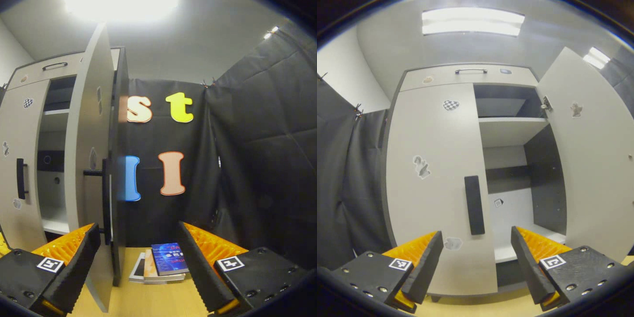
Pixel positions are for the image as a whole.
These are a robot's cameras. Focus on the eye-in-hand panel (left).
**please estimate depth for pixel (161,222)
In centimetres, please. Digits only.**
51.5

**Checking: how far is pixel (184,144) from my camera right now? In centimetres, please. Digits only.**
57.1

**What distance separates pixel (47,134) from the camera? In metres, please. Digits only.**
0.429

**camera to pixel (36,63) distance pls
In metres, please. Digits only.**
0.206

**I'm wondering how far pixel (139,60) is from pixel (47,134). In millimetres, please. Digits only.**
596

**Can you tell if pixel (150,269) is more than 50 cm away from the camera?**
no

